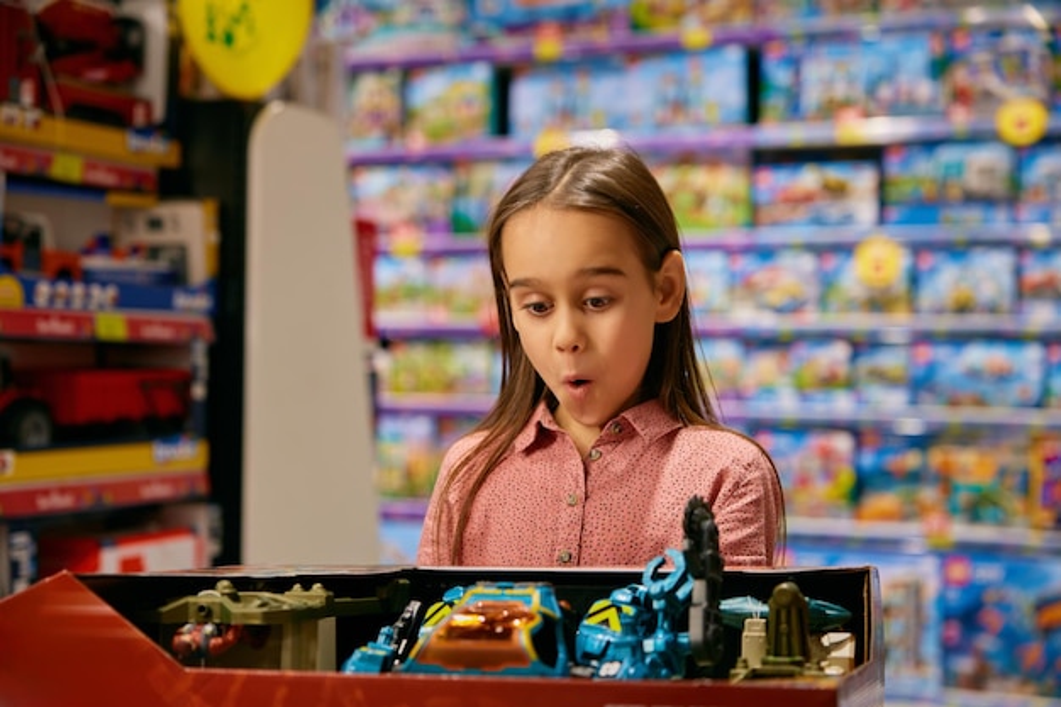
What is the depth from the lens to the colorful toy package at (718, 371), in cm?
540.2
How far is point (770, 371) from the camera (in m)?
5.35
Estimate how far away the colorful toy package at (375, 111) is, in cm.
605.1
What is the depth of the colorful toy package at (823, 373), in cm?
524.6
